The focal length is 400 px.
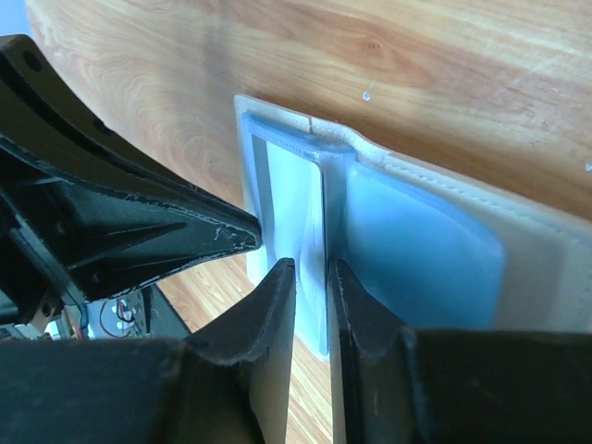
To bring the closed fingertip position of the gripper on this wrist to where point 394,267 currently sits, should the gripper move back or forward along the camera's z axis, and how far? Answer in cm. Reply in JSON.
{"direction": "back", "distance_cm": 2.6}

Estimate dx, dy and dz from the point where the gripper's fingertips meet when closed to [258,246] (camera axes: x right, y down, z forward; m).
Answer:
(-0.016, -0.006, 0.036)

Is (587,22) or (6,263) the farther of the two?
(6,263)

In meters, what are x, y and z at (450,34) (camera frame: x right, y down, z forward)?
(0.042, -0.050, 0.104)

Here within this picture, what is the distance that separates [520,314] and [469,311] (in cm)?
1.2

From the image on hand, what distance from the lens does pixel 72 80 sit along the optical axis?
1.395ft

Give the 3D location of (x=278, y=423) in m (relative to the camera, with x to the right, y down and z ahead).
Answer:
(-0.004, 0.045, 0.090)

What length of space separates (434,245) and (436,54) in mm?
54

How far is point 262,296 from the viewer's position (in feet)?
0.338

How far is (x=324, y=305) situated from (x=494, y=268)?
0.241 feet

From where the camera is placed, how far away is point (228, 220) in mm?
175

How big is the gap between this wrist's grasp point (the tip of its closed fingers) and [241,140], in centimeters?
7.5

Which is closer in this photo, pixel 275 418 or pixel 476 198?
pixel 275 418

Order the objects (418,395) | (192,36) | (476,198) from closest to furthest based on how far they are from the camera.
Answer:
(418,395) < (476,198) < (192,36)

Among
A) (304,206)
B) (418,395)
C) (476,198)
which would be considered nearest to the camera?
(418,395)

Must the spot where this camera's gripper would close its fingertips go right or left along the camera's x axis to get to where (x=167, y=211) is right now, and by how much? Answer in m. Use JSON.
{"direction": "left", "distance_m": 0.052}

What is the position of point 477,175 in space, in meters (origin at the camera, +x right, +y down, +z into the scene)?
(0.051, -0.013, 0.109)

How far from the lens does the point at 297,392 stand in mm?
230

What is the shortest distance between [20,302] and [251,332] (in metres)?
0.126

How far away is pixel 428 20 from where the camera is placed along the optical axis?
108 mm

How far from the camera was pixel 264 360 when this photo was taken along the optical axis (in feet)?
0.213

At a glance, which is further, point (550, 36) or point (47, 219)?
point (47, 219)

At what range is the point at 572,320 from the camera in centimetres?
9.4

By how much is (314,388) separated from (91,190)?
0.488 ft

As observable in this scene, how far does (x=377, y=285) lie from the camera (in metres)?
0.129

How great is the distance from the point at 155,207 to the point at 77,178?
0.102ft

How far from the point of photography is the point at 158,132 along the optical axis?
282 mm
